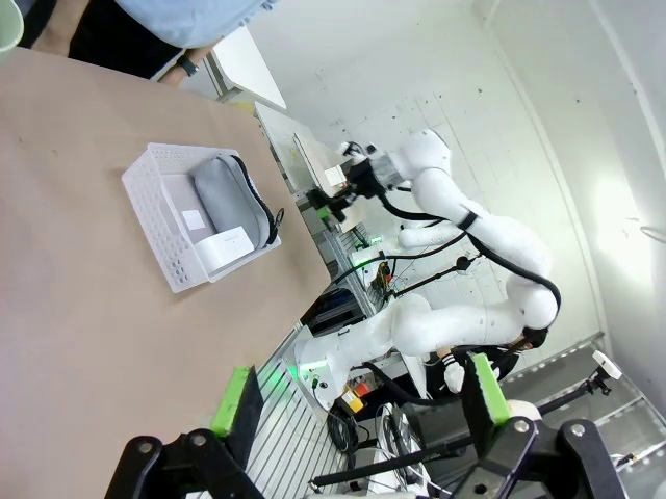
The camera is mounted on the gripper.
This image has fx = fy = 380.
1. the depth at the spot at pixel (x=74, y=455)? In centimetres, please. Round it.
26
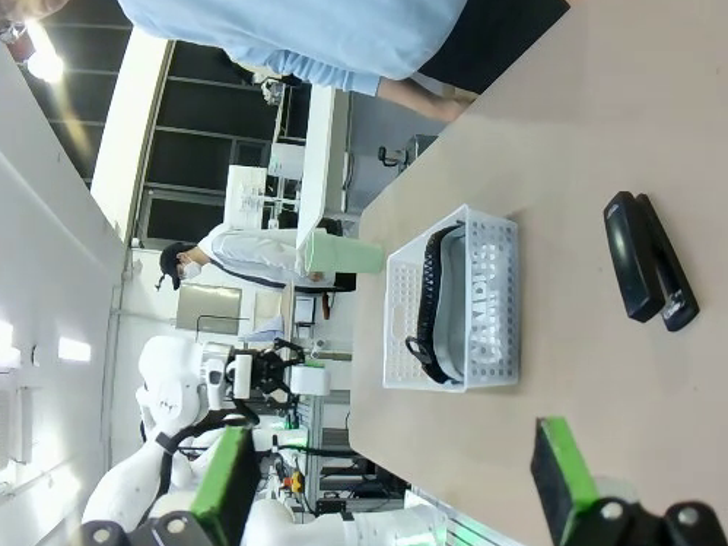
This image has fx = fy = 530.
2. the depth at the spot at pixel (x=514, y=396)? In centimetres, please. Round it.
58
